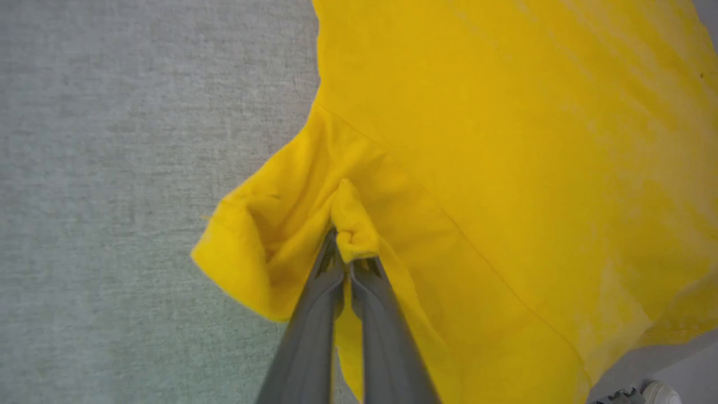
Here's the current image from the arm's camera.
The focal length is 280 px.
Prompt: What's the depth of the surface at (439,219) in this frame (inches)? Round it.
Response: around 5 in

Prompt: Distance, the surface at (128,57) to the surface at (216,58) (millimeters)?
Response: around 30 mm

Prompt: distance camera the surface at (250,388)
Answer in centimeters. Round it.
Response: around 10 cm

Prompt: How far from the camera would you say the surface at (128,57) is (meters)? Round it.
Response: around 0.10 m

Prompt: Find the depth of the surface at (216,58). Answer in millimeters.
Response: around 103 mm

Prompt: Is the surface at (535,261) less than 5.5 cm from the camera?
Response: no

